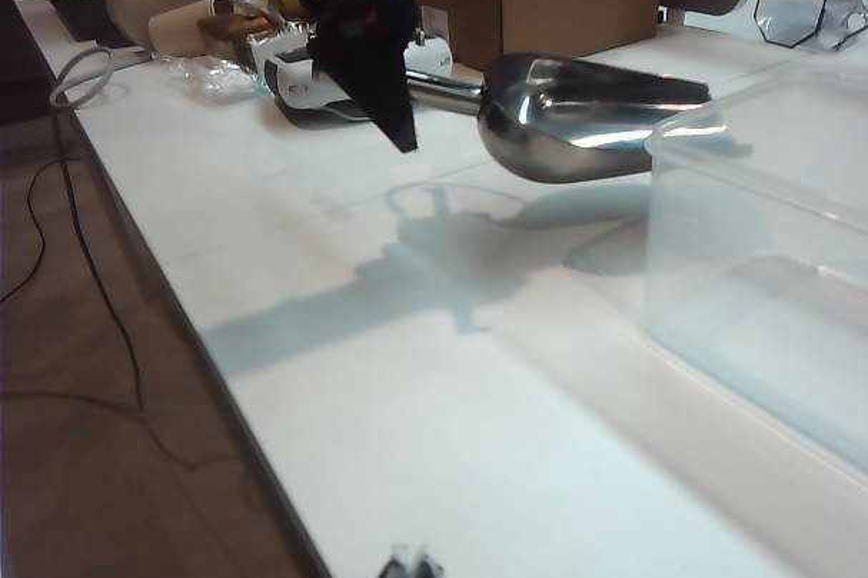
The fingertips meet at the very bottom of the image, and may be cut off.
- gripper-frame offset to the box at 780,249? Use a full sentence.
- In the end effector's own frame, reaching the box at 780,249 takes a move of 135 mm to the right, 34 mm down and 187 mm forward.
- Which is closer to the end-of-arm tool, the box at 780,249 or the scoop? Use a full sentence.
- If you compare the box at 780,249 and the scoop, the one nearest the gripper jaws is the box.
